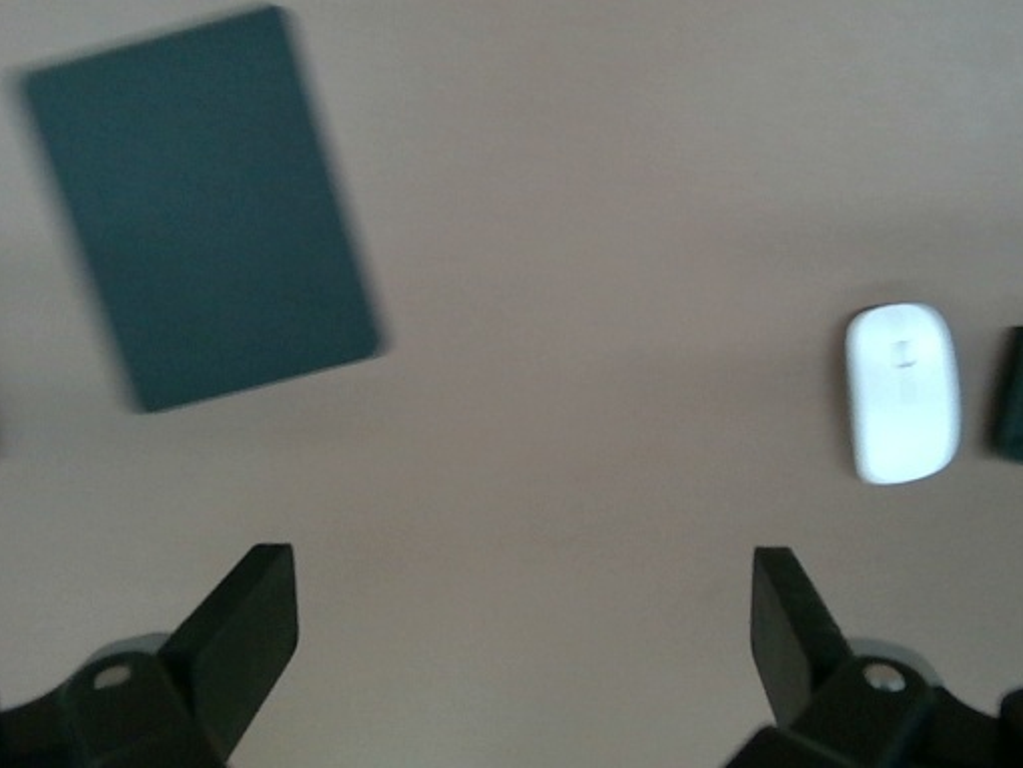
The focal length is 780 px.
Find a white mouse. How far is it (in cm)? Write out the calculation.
Position in the image: (901, 365)
Opposite edges: (898, 306), (910, 480)
Apparent size = sqrt((910 - 898)^2 + (480 - 306)^2) = 174 px
Real size ≈ 10.6 cm
Distance = focal length * real size / apparent size = 780 * 10.6 / 174 = 47.5 cm
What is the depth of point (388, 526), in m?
0.48
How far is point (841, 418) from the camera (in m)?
0.48
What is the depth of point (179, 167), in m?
0.44
